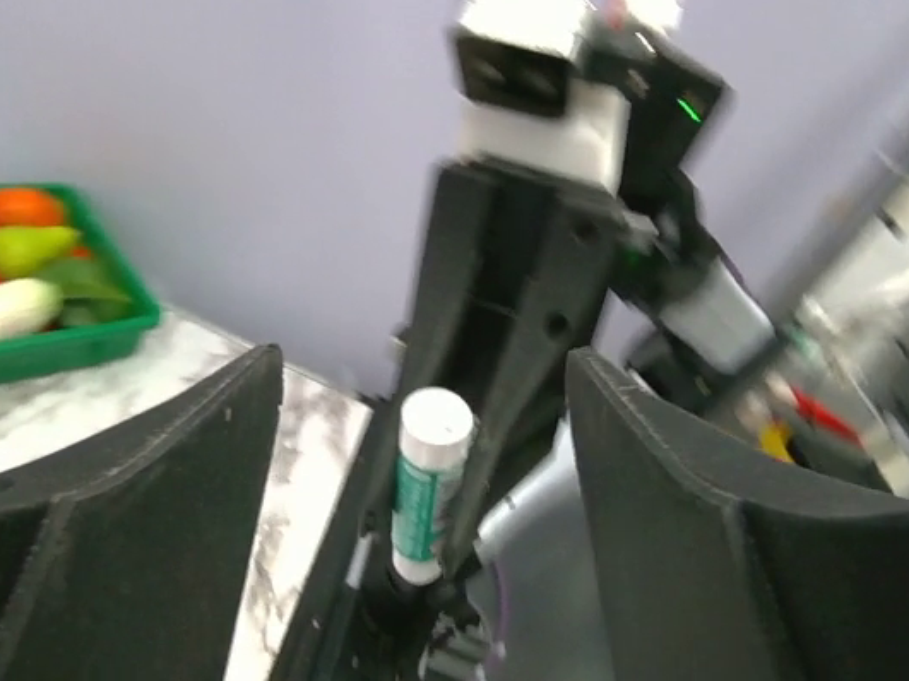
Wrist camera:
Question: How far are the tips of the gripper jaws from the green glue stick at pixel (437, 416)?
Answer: 0.045 metres.

